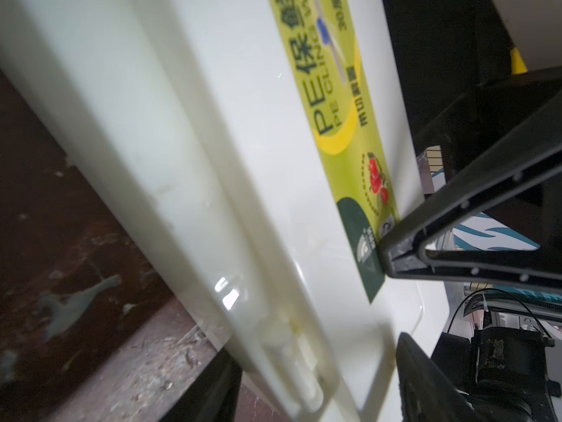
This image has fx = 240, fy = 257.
The TCP, moving up or down in the tool frame to center on the label, needs to go 100 mm up.
